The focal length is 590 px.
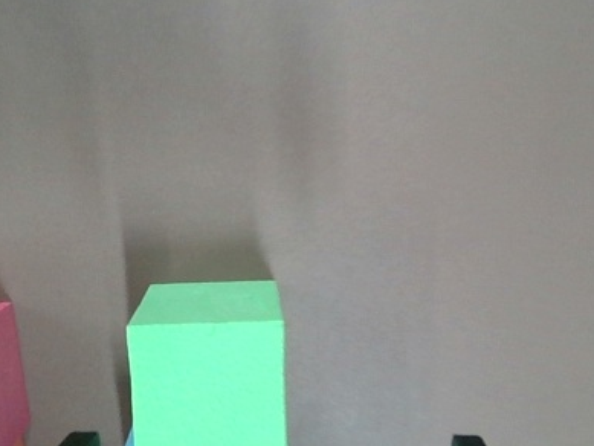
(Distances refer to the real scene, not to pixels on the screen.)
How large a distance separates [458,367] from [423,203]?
8.7 centimetres

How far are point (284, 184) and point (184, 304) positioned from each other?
74mm

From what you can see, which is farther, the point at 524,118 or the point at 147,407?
the point at 524,118

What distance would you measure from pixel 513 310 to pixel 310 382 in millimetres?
109

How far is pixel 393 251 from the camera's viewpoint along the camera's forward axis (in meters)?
0.286

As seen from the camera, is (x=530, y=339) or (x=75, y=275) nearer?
(x=75, y=275)

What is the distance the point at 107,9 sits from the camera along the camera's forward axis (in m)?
0.260

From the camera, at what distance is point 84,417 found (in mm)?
286

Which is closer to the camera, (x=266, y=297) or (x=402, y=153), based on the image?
(x=266, y=297)

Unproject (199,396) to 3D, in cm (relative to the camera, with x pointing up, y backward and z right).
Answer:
(-6.5, -21.9, -3.6)

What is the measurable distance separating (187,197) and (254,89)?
5.8cm

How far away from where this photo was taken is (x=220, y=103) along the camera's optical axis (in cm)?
27.0

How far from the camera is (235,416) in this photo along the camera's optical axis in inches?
8.71

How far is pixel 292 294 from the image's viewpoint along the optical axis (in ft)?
0.934

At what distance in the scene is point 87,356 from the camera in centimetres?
28.2

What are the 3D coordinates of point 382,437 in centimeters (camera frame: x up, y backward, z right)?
(-11.1, -30.0, 4.4)

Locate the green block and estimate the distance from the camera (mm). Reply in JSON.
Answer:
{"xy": [208, 370], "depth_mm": 219}

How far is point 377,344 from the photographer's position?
0.959ft
